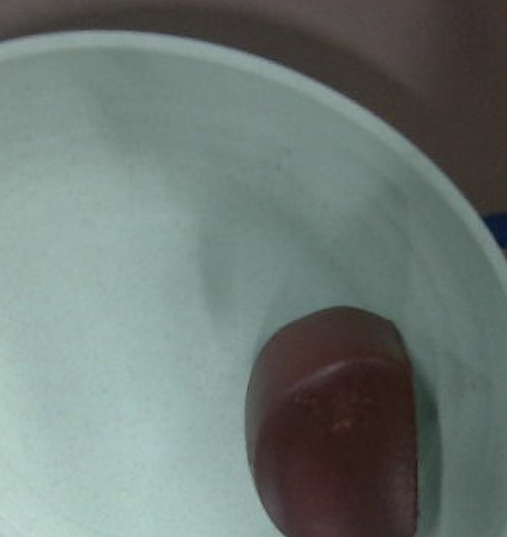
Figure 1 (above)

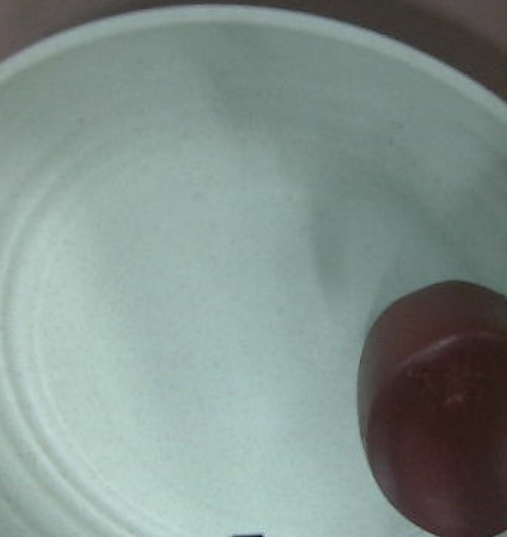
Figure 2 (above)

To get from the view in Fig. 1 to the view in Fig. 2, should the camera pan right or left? left
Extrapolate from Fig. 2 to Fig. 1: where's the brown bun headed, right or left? left
